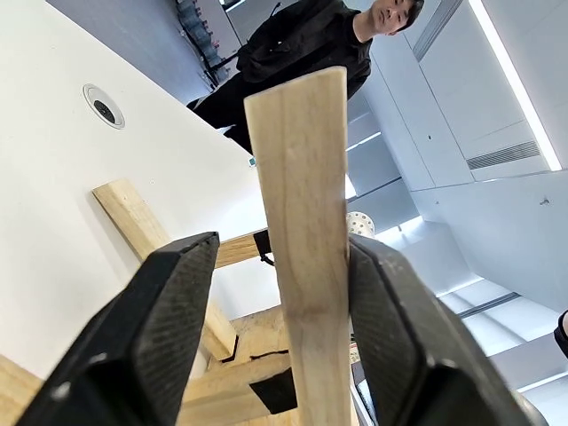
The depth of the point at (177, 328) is 7 centimeters.
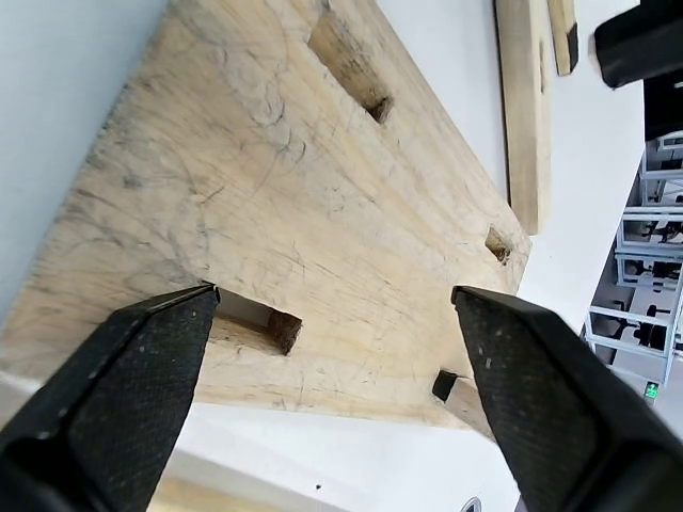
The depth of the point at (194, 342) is 8 centimeters.
